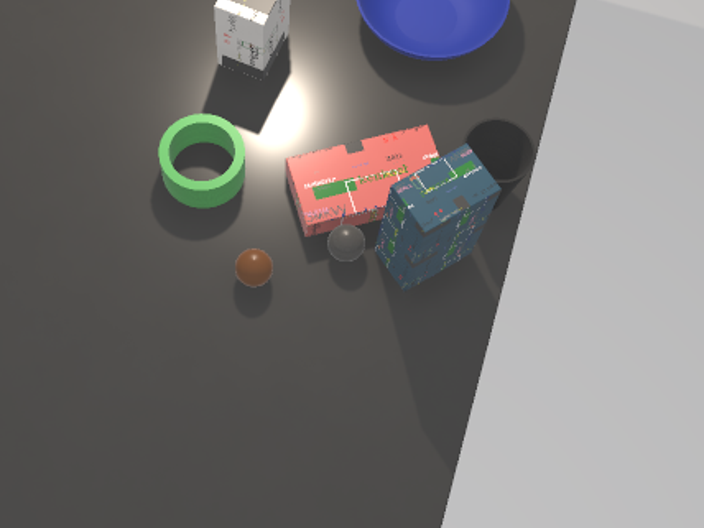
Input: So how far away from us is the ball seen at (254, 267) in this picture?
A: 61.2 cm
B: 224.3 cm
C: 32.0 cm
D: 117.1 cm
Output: D
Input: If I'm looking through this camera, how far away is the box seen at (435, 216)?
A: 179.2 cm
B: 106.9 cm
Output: B
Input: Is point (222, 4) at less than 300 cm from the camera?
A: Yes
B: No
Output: A
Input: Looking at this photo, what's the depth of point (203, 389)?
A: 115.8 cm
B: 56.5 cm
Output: A
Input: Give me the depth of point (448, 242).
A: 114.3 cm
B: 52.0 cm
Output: A
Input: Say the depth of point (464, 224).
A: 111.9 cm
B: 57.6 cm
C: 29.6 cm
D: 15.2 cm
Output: A
